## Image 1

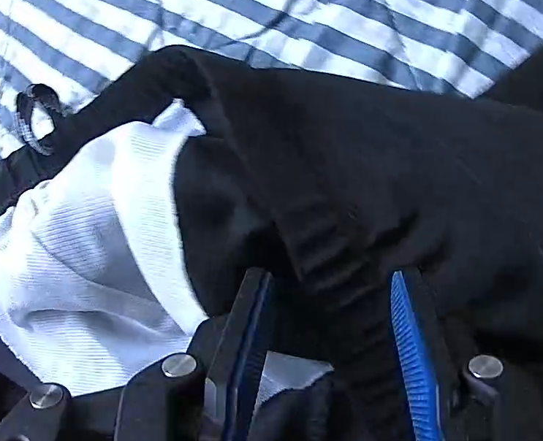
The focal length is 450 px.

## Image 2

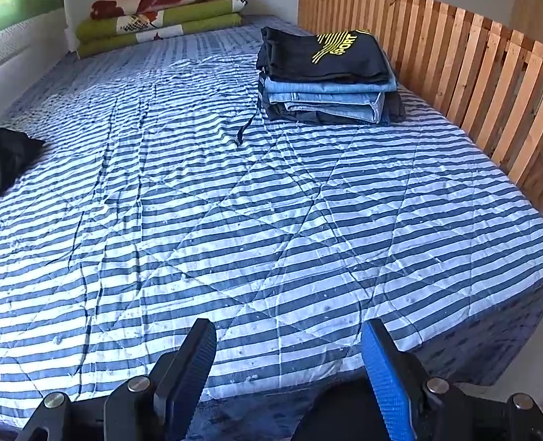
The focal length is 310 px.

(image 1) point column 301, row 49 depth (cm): 17.8
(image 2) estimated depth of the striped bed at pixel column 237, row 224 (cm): 36.1
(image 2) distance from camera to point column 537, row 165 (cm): 42.9
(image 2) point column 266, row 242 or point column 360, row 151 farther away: point column 360, row 151
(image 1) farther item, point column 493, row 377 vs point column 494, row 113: point column 494, row 113
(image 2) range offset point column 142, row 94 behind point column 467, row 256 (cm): 34.6
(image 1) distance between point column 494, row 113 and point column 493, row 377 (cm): 10.8
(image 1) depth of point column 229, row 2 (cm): 18.8
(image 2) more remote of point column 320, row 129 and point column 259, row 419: point column 320, row 129
